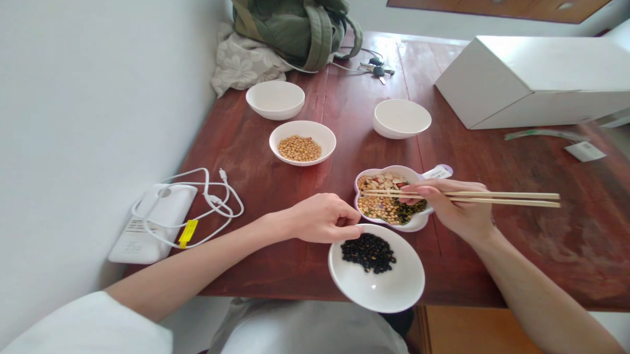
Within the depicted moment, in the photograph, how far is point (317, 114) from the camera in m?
0.39

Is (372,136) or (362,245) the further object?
(372,136)

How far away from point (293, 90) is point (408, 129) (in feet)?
0.84

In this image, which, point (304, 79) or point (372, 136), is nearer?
point (372, 136)

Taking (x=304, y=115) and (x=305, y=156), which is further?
(x=304, y=115)

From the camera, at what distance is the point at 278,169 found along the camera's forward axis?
327 millimetres

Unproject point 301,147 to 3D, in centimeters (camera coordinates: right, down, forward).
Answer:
(-2.7, -7.8, 33.1)

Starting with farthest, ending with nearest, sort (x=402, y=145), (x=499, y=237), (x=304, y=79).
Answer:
(x=304, y=79)
(x=402, y=145)
(x=499, y=237)

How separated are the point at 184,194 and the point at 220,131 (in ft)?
0.62

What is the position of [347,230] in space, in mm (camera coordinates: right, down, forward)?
(42, 93, 218)

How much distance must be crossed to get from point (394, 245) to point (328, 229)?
0.12 metres

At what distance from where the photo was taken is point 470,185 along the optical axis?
20.2 cm

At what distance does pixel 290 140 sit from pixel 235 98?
225 mm

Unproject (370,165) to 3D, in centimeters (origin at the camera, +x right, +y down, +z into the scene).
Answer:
(11.7, -3.1, 33.8)

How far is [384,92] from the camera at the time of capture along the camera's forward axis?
0.43 meters

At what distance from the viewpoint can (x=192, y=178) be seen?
31.9cm

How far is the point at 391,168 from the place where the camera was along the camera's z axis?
0.31 meters

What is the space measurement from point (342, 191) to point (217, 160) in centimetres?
26.0

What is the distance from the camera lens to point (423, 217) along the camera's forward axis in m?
0.27

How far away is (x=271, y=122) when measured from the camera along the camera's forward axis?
1.232 ft

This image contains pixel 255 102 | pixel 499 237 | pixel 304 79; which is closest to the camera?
pixel 499 237

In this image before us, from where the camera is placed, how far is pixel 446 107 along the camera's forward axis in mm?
410

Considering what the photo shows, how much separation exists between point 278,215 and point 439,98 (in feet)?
1.83
